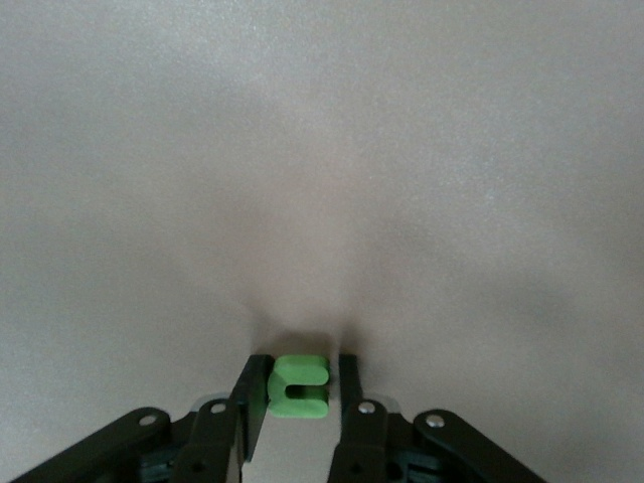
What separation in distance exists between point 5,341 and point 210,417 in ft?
0.34

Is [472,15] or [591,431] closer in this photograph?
[472,15]

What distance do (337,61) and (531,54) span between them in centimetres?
6.5

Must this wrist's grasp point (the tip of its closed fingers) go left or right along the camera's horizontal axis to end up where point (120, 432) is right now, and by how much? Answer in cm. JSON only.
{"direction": "left", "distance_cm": 4.5}

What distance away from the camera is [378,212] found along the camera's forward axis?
14.0cm

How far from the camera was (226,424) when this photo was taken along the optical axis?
0.360 ft

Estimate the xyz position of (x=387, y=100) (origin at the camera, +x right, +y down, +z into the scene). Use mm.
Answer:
(21, -50, 133)

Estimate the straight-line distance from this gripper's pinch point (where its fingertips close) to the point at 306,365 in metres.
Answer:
0.03

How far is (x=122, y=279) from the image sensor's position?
148 mm

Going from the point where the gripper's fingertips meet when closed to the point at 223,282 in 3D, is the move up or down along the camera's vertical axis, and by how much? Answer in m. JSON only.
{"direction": "up", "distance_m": 0.049}

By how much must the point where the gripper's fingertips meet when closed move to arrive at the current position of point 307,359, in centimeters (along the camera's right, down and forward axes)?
(0.4, -1.9, -1.5)

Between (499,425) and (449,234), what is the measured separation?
0.08 metres

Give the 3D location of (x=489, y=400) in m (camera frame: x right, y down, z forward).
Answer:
(0.065, 0.062, 0.154)

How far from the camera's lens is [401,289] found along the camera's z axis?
14.6 cm

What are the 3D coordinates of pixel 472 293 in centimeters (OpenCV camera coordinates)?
(5.5, 1.8, 14.5)

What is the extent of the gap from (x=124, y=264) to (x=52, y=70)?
7.1 cm

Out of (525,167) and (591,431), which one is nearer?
(525,167)

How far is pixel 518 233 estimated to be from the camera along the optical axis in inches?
5.53

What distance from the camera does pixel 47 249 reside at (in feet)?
0.48

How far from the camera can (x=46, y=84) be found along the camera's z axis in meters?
0.13

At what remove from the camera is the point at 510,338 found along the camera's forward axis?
0.15 meters

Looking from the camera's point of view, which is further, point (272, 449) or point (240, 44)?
point (272, 449)

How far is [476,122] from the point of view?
0.13m

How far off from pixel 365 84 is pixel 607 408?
15.6cm

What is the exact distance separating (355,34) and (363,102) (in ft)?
0.07
